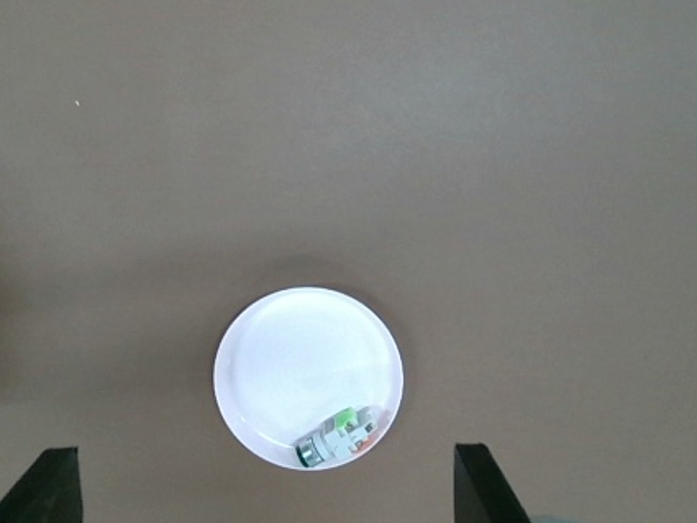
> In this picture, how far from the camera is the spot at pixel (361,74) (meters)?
~0.593 meters
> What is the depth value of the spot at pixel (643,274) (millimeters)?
~632 millimeters
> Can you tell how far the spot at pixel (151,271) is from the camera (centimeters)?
~61.8 centimeters
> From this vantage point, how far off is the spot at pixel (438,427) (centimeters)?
~65.1 centimeters
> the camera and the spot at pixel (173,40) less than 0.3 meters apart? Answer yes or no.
no
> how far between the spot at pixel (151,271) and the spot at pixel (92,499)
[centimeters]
~25.0 centimeters
